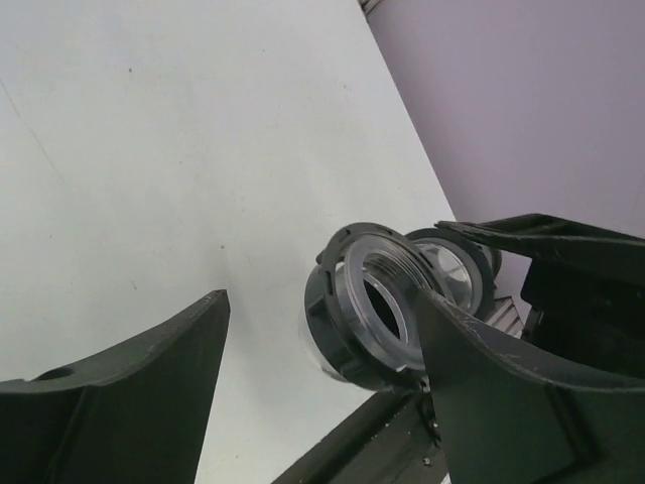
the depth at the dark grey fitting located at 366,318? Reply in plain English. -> 15.8 cm.
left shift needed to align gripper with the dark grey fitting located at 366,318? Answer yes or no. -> No.
